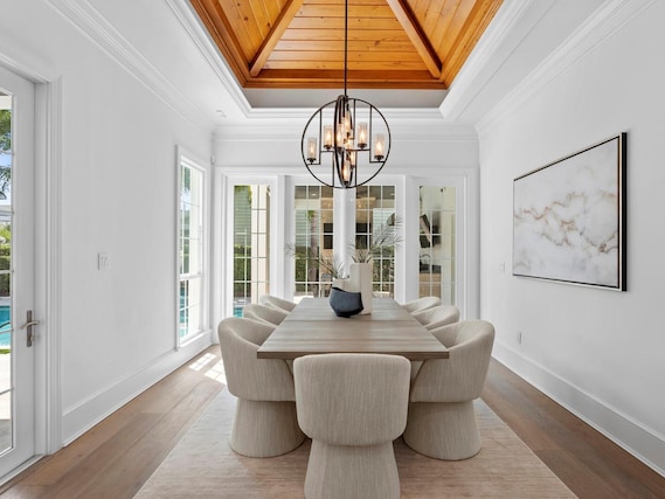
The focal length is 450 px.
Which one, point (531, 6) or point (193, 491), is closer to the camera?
point (193, 491)

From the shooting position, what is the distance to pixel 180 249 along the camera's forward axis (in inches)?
185

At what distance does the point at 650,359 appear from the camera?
8.29 ft

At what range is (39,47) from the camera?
2538 millimetres

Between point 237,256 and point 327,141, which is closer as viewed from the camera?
point 327,141

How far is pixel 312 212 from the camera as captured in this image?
575 cm

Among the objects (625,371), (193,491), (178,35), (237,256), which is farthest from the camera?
(237,256)

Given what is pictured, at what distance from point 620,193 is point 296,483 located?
253 cm

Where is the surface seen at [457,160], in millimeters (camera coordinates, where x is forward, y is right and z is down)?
(5557, 1544, -1095)

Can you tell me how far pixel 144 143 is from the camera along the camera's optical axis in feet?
12.7

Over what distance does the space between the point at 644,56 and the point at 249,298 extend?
4646mm

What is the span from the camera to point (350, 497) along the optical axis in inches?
79.8

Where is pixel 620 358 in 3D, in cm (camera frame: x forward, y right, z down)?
(279, 180, 68)

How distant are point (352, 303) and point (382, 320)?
257 millimetres

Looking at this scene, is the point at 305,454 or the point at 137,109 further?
the point at 137,109

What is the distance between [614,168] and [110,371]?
3.68 metres

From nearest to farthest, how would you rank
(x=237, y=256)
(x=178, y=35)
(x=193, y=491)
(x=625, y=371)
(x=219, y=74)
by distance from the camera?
(x=193, y=491), (x=625, y=371), (x=178, y=35), (x=219, y=74), (x=237, y=256)

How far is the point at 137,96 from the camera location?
12.2 feet

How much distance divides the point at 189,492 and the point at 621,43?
11.7ft

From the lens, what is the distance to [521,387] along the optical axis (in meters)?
3.87

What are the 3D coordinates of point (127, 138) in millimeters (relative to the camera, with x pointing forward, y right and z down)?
(3575, -1599, -868)

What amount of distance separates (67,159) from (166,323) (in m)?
1.98

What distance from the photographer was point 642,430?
8.33ft
